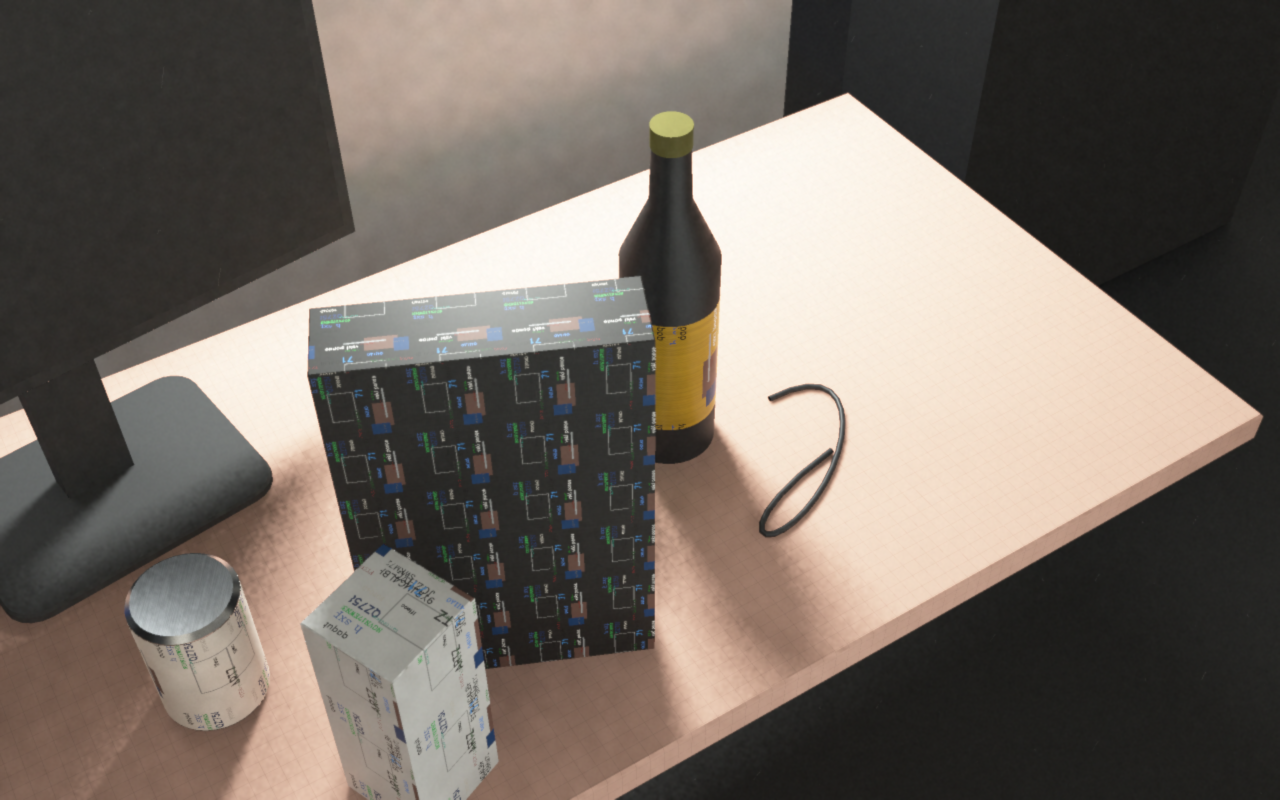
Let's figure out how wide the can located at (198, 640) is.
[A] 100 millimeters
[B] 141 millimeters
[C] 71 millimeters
C
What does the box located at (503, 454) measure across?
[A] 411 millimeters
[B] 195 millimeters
B
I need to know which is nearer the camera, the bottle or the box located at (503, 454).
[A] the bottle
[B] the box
B
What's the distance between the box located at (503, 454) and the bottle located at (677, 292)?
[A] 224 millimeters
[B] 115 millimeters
A
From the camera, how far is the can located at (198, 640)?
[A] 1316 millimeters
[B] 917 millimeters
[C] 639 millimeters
B
